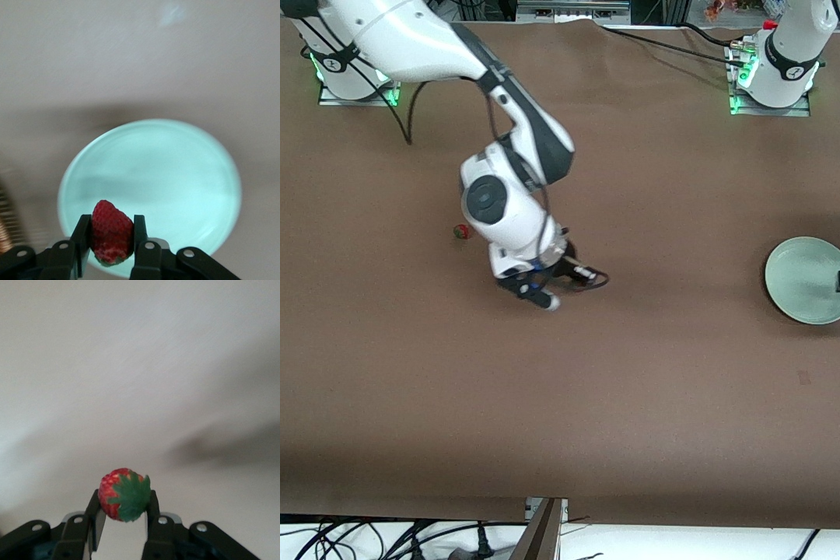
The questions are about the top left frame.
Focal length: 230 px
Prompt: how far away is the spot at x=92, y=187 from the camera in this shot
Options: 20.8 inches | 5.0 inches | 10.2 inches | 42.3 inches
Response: 10.2 inches

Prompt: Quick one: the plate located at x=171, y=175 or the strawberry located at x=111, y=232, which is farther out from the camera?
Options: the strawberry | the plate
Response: the plate

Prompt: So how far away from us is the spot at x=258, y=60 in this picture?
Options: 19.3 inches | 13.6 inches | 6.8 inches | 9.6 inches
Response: 9.6 inches

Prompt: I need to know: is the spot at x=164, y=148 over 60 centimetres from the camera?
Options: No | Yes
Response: No

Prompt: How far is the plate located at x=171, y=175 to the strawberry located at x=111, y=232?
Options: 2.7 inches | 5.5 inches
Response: 5.5 inches

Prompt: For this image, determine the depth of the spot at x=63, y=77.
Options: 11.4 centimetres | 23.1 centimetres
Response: 23.1 centimetres

